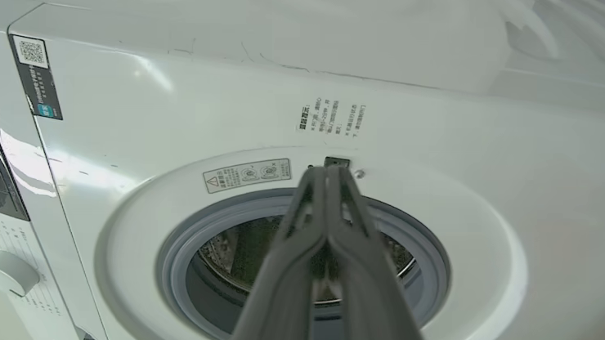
**What's the camera's distance to the spot at (493, 337)?**
50.9 cm

**how far apart the spot at (540, 214) and the spot at (519, 283)**
12.0 cm

**Please tell me the depth of the spot at (519, 283) as seen from the camera.**
44.0 cm

**the depth at the spot at (444, 217)?**
39.8 cm

**How far apart are the spot at (493, 337) and the spot at (412, 89) in real space, point to point?**
39.2 cm

**whether the spot at (540, 214) is farther from the viewer than the spot at (412, 89)
Reply YES or NO.**
YES

